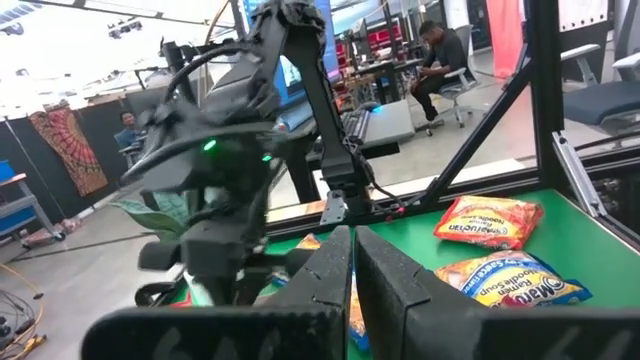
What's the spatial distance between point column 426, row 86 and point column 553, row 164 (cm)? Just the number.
317.8
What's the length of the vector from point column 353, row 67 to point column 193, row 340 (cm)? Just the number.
405.5
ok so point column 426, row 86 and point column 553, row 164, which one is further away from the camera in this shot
point column 426, row 86
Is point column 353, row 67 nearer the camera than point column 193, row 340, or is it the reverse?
point column 193, row 340
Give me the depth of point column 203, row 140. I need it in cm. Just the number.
27.3
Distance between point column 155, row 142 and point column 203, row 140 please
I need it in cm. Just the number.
4.1
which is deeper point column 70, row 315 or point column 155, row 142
point column 70, row 315
